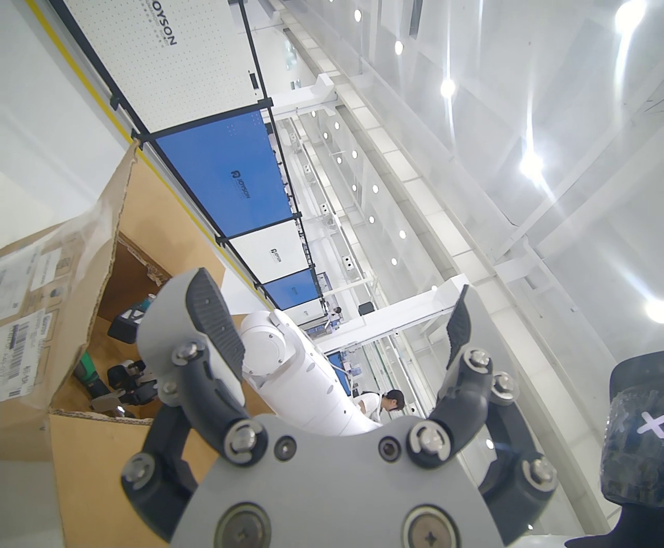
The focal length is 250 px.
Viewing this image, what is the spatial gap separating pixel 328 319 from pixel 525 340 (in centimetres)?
425.7

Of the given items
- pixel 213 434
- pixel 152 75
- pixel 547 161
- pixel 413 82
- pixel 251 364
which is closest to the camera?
pixel 213 434

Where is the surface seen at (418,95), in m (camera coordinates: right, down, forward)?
(1.863, -4.216, 5.687)

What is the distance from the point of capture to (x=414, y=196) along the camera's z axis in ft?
20.68

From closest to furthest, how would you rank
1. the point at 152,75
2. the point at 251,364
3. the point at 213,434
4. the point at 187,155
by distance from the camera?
the point at 213,434 < the point at 251,364 < the point at 152,75 < the point at 187,155

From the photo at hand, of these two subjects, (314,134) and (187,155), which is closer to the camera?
(187,155)

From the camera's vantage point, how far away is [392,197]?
7.07 meters

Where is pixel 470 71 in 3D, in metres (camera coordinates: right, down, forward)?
(2.411, -3.745, 4.346)

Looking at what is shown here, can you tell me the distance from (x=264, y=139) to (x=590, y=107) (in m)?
4.15

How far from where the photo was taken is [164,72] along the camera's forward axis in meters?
1.70

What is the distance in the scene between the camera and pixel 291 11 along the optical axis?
8205 millimetres

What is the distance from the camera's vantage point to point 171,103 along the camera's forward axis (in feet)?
6.14

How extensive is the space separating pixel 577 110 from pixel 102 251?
498.8 centimetres

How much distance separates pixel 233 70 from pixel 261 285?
10.781 feet

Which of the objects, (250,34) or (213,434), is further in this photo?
(250,34)

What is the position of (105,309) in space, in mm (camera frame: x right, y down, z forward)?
(-408, 61, 410)

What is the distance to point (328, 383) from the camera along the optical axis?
40.9cm

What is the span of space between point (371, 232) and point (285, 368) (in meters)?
8.04

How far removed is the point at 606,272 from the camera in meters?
3.29

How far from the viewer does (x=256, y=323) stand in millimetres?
392

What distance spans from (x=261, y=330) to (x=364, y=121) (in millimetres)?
8156

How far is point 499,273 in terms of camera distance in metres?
4.60

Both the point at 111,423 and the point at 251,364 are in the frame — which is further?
the point at 251,364
